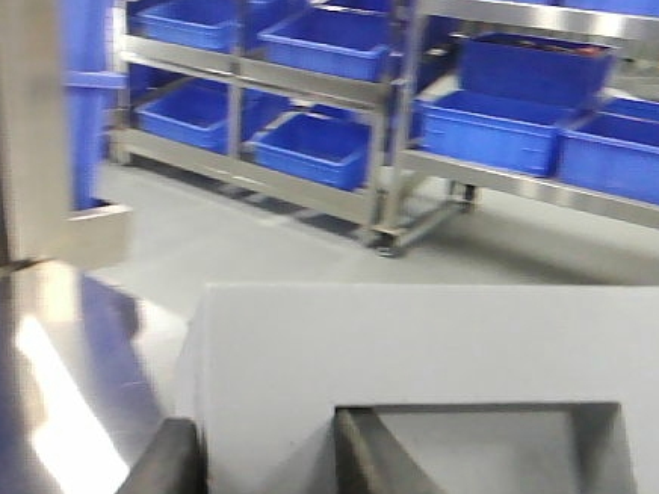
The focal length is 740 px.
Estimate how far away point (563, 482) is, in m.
0.132
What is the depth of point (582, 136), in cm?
221.9
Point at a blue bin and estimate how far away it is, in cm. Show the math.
Pixel: (467, 126)
Edges: (423, 119), (557, 142)
Span in the image = √((557 - 423)² + (142 - 119)²) = 136 px
Physical span ≈ 43.2 cm
Depth = focal length · physical span / span in the image = 740 · 43.2 / 136 = 235.1 cm
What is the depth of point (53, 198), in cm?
71.2
